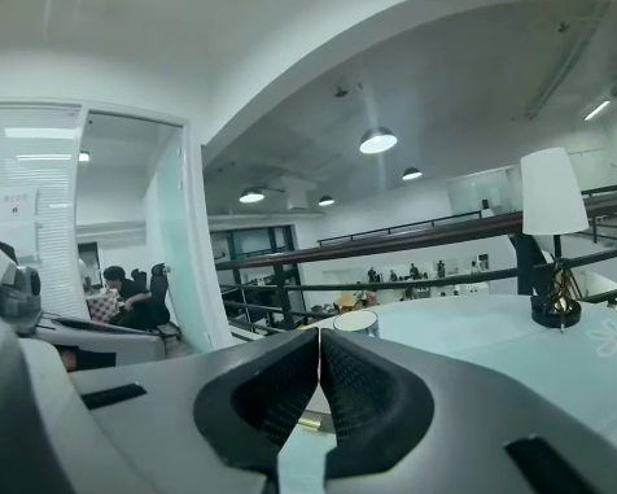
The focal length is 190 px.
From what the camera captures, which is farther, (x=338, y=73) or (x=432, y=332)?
(x=338, y=73)

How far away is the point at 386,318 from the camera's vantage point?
1.863 ft

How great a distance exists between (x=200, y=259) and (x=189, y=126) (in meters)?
1.274

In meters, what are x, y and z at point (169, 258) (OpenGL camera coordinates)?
(-1.587, -0.146, -2.004)

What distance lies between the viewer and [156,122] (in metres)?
1.316

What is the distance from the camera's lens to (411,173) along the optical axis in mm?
4480

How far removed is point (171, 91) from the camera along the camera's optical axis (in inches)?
54.34

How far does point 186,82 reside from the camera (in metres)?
1.475

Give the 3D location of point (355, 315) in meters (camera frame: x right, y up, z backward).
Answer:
(0.081, -0.121, -0.328)

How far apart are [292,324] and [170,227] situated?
1.604m

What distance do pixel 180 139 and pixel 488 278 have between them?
2435 mm

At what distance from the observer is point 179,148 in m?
1.563

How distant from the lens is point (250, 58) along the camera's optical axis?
1.225m

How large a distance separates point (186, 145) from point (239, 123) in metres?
0.554

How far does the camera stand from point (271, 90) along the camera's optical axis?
3.768ft

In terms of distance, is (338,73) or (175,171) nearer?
(175,171)

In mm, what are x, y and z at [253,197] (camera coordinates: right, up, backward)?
(-1154, 1017, -3951)

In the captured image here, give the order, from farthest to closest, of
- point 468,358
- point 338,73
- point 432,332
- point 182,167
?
point 338,73 > point 182,167 > point 432,332 > point 468,358

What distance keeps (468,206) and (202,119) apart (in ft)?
21.341

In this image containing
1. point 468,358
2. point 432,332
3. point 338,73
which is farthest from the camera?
point 338,73

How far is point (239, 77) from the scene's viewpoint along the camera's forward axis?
1324 mm

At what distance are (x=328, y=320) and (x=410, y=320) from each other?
0.263 m
